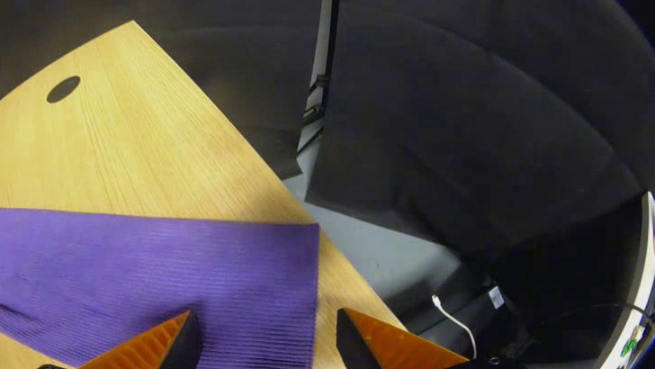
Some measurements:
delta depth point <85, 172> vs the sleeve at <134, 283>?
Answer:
35 mm
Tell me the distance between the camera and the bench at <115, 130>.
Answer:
203 mm
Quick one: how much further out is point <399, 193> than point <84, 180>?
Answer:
714 mm
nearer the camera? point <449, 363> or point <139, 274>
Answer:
point <449, 363>
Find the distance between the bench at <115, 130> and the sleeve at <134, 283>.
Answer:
159 mm
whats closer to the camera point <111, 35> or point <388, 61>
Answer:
point <111, 35>
